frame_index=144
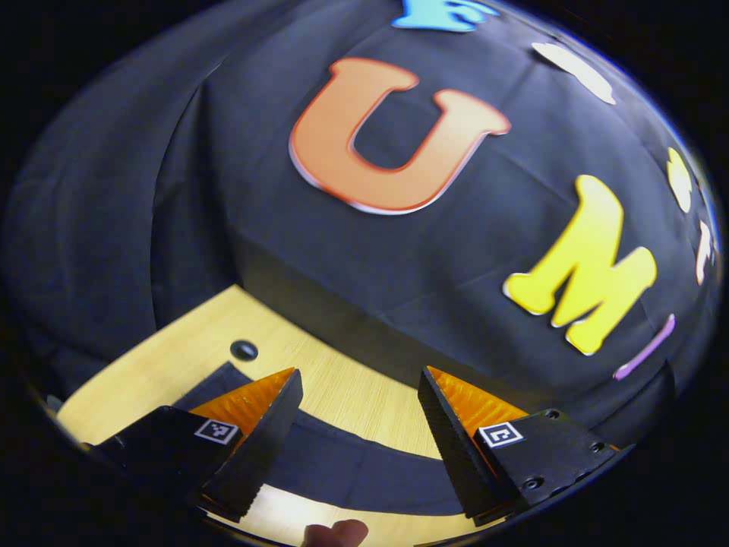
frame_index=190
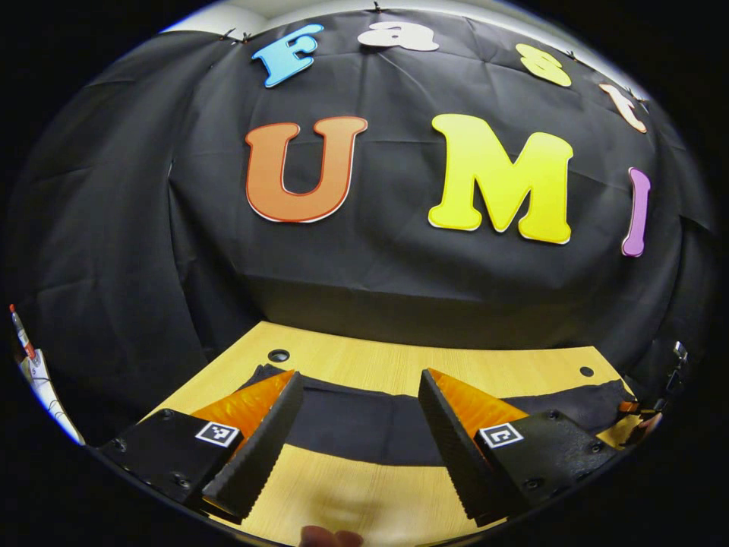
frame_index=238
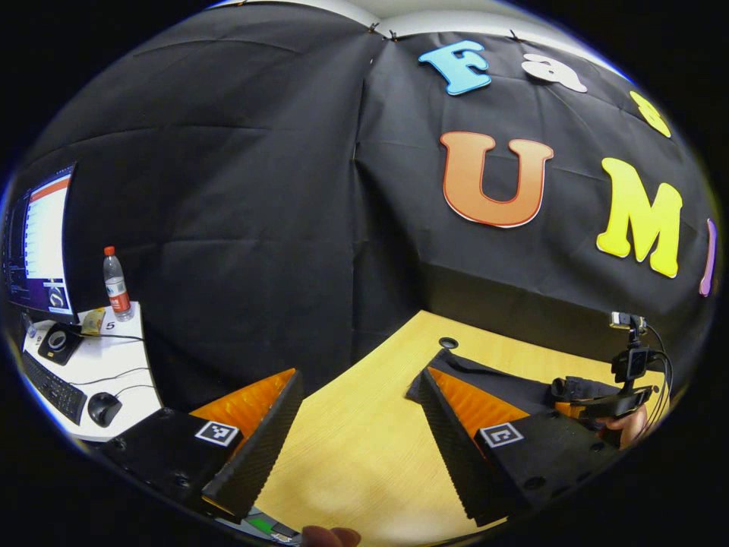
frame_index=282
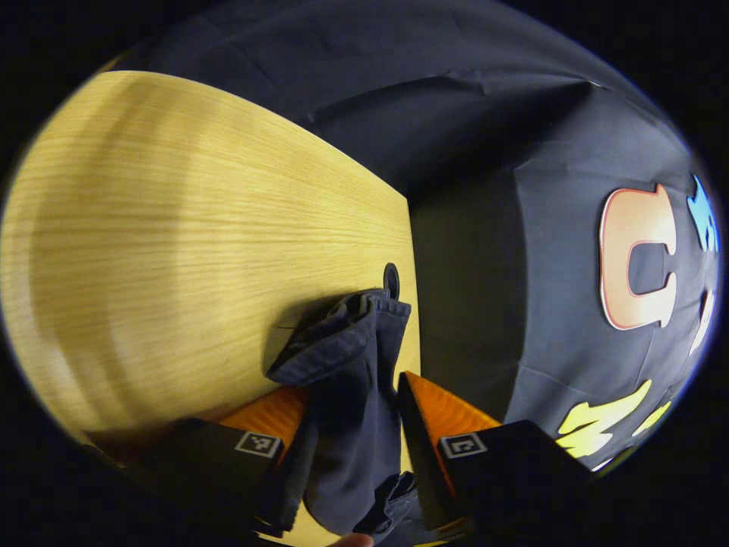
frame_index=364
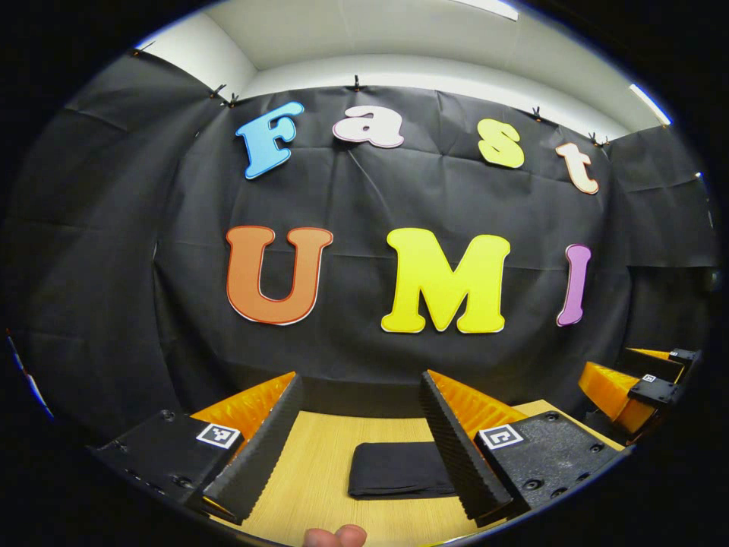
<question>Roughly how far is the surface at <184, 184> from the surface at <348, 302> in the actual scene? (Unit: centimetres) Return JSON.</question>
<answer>{"estimate_cm": 71.0}</answer>
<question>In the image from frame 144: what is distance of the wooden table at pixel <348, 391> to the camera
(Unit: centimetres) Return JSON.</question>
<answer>{"estimate_cm": 45.6}</answer>
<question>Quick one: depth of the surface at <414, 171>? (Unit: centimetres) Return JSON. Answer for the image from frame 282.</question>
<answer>{"estimate_cm": 39.2}</answer>
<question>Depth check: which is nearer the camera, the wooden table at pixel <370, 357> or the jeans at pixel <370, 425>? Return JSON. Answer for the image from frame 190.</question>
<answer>{"estimate": "jeans"}</answer>
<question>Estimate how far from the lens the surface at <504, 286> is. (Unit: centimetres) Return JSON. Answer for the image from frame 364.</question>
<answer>{"estimate_cm": 59.3}</answer>
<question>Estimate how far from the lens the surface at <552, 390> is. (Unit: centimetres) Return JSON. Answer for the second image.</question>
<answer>{"estimate_cm": 37.5}</answer>
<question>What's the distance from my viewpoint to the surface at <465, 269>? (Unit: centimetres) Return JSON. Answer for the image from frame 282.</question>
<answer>{"estimate_cm": 35.8}</answer>
